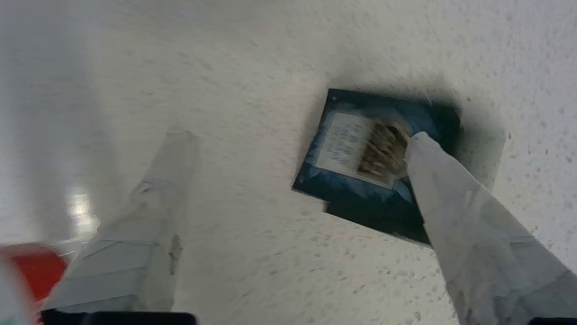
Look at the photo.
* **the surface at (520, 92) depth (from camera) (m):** 0.214
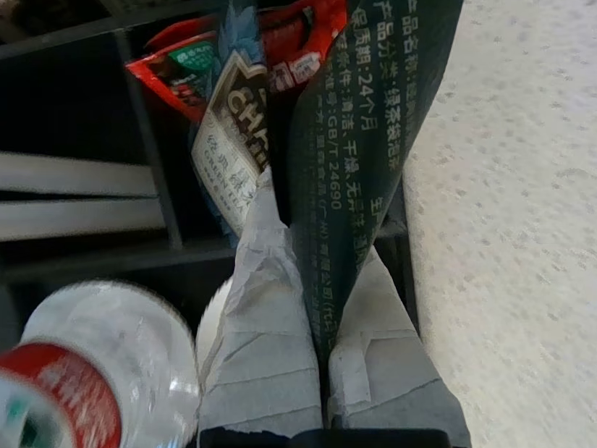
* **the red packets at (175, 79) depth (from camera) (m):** 0.154
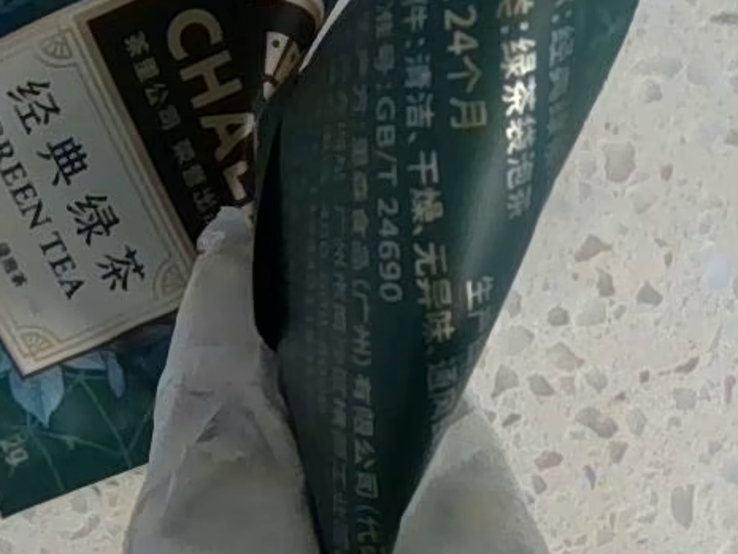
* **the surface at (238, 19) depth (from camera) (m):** 0.125
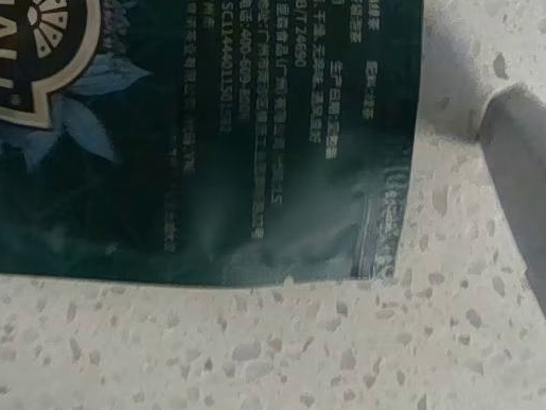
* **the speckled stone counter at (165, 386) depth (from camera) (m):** 0.138
